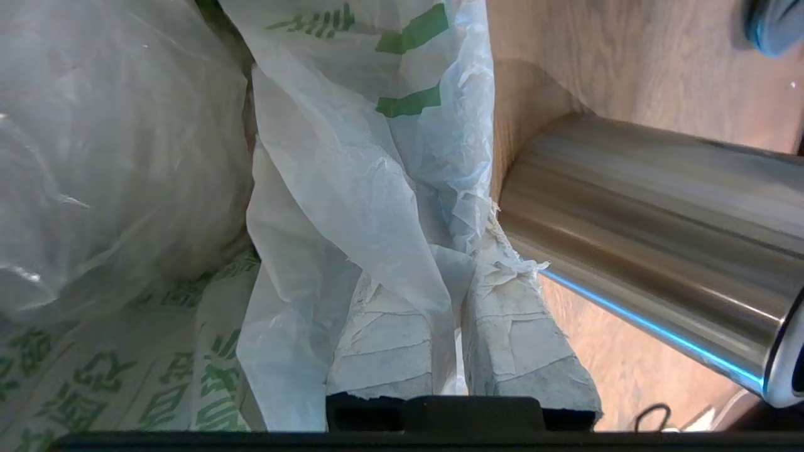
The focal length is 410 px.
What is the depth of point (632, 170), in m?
0.43
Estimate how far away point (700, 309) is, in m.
0.37
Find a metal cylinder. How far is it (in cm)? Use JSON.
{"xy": [657, 212], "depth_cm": 39.7}
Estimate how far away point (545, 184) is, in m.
0.49
